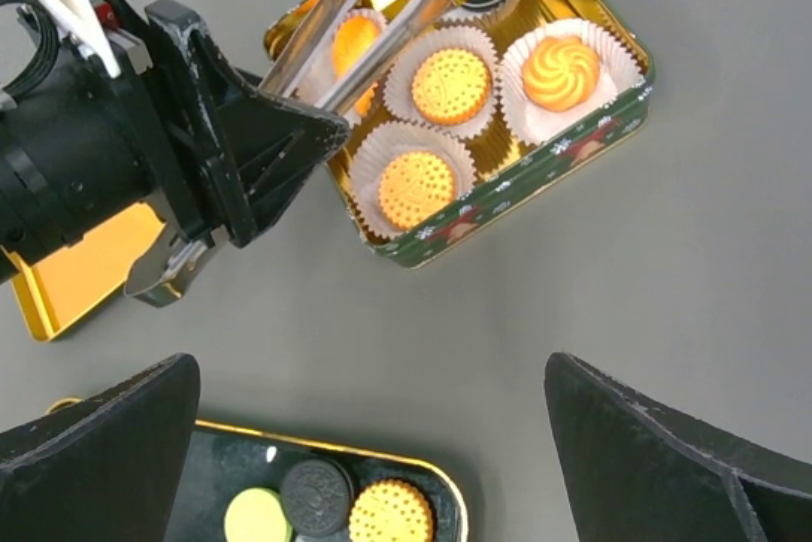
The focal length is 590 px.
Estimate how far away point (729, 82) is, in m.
0.314
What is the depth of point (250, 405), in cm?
38.4
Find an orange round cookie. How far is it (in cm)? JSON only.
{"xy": [453, 79], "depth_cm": 35.2}
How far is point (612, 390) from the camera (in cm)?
11.2
